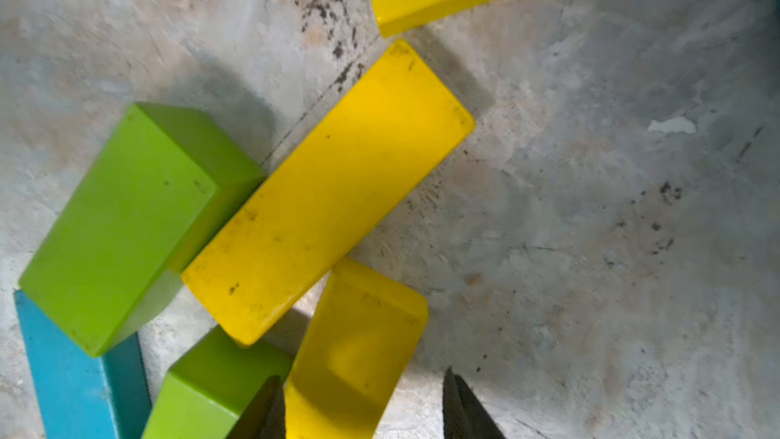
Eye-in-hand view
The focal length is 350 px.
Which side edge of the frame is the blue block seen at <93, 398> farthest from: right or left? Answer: Right.
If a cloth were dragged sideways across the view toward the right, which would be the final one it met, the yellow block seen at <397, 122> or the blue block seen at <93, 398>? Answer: The yellow block.
